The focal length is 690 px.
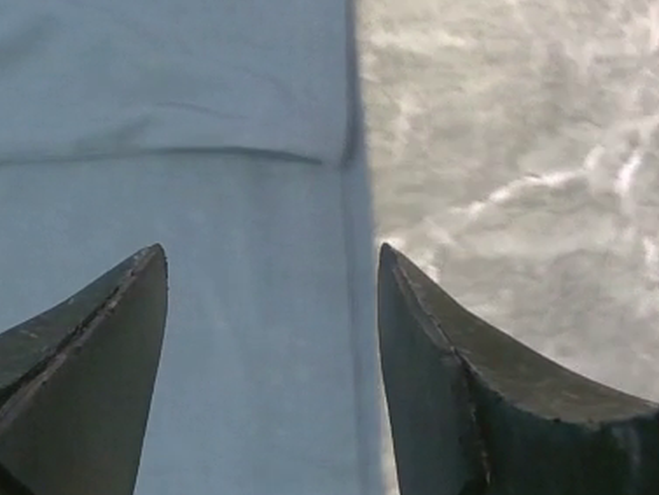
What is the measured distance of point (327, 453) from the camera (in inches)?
10.85

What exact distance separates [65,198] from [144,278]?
15.5 centimetres

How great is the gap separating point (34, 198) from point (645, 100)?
0.25 meters

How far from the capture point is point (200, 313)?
27.0 cm

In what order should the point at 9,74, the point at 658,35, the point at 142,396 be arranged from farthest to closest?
the point at 658,35 → the point at 9,74 → the point at 142,396

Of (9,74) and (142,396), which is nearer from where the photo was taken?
(142,396)

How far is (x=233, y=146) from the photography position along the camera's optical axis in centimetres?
27.0

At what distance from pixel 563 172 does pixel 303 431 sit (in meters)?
0.15

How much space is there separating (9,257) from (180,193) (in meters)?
0.07

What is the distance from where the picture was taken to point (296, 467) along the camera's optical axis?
275 mm

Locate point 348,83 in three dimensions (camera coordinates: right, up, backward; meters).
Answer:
(0.008, 0.066, -0.273)

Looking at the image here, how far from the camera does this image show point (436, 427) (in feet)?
0.30

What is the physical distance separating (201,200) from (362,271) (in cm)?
7.0

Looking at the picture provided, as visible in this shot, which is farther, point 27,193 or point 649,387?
point 649,387

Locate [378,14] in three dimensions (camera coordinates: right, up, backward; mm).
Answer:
(20, 95, -274)

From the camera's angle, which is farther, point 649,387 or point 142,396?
point 649,387

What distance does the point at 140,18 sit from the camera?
26.5cm

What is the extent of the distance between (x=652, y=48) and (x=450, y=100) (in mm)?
90

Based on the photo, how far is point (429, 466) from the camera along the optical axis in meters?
0.10

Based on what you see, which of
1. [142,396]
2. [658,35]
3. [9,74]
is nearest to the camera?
[142,396]

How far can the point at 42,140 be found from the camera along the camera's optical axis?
0.860 ft

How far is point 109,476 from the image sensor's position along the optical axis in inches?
4.27

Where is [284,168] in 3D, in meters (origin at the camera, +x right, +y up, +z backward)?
(-0.018, 0.031, -0.272)
